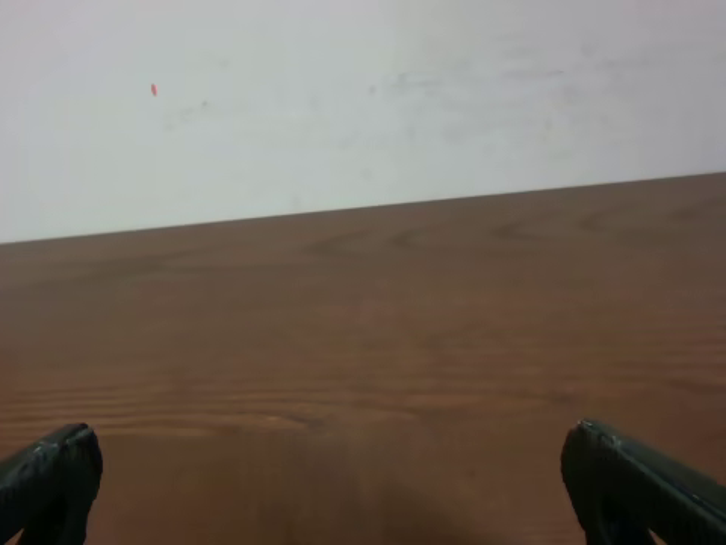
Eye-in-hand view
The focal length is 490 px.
Q: Find which of point (425, 362) and point (400, 303) lies farther from the camera.
A: point (400, 303)
Q: From the camera's point of view, is point (636, 491) or point (622, 82) farther away?
A: point (622, 82)
Q: Work out whether point (693, 404) or point (312, 262) is the more distant one.
A: point (312, 262)
